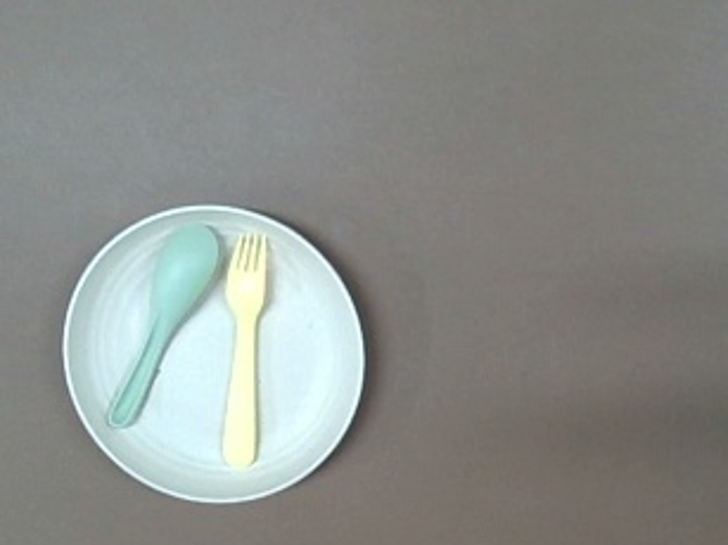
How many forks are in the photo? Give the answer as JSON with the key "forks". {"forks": 1}
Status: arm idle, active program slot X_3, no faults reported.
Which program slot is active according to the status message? X_3
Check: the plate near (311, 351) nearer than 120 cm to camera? yes
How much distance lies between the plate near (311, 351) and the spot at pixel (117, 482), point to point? 16.9 cm
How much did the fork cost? Can't tell from the photo.
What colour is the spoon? The spoon is pale green.
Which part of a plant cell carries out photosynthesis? The chloroplast
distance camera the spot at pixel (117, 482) 64.9 cm
